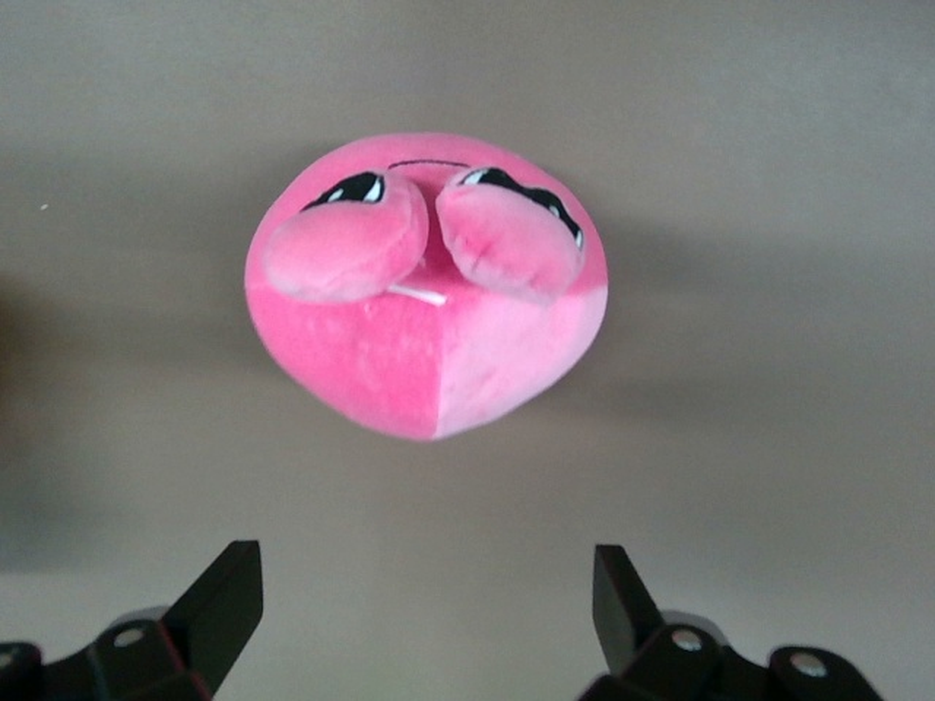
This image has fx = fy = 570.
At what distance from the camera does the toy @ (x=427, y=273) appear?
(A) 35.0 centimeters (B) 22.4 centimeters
B
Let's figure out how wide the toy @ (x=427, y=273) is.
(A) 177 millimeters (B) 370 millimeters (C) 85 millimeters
A
